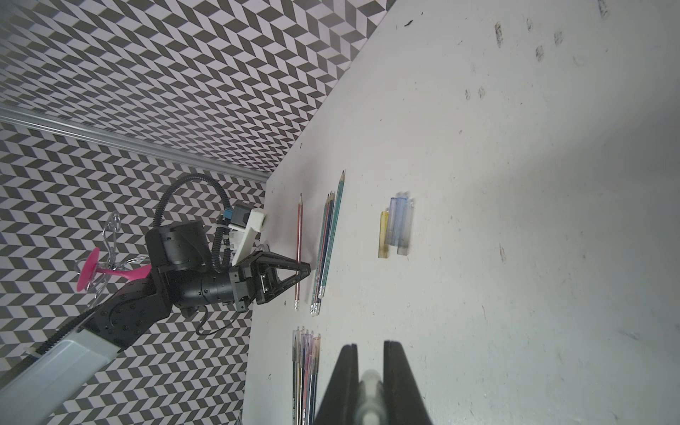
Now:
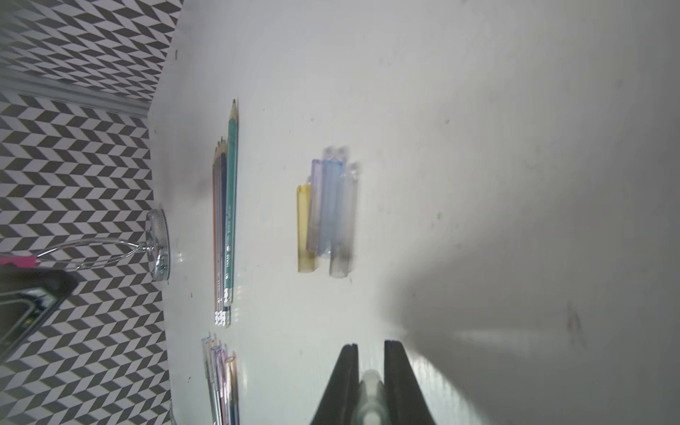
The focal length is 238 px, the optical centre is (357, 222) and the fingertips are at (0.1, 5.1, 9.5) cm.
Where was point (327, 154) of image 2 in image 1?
[398, 195]
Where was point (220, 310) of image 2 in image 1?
[314, 302]
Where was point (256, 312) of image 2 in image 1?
[341, 296]
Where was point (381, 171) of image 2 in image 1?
[426, 201]
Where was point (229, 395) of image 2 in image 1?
[313, 367]
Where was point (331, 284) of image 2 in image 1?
[396, 262]
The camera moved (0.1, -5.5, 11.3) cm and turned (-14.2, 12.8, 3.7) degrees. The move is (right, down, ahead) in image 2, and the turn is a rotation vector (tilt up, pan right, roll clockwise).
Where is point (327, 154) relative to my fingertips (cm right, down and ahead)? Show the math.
Match in image 1: (398, 195)
Lens distortion: small
With the camera's turn undone = (398, 195) rotated by (14.2, -12.8, -3.7) degrees = (341, 132)
Parallax in y = 132 - 154 = -22 px
Pixels from centre = 132 - 222 = -90 px
Depth = (focal length · move down - pixels from centre · move ahead) / parallax = (238 · (-5.5) - (-90) · 11.3) / (-22) = (-1309 - (-1017)) / (-22) = -292 / (-22) = 13.3 cm
Right of the camera ≈ -1.6 cm
Down from the camera ≈ -3.6 cm
Offset = (right, down, depth) - fingertips = (-1.6, -3.6, 13.3) - (0.1, 5.1, 9.5) = (-1.7, -8.7, 3.8) cm
Between the fingers? no
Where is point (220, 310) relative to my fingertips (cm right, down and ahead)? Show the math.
Match in image 1: (314, 302)
Lens distortion: small
With the camera's turn undone = (314, 302) rotated by (14.2, -12.8, -3.7) degrees = (263, 247)
Parallax in y = 247 - 310 = -63 px
Pixels from centre = 247 - 222 = 25 px
Depth = (focal length · move down - pixels from centre · move ahead) / parallax = (238 · (-5.5) - 25 · 11.3) / (-63) = (-1309 - 282.5) / (-63) = -1591.5 / (-63) = 25.3 cm
Right of the camera ≈ -14.8 cm
Down from the camera ≈ 8.7 cm
Offset = (right, down, depth) - fingertips = (-14.8, 8.7, 25.3) - (0.1, 5.1, 9.5) = (-14.9, 3.6, 15.8) cm
Between the fingers? no
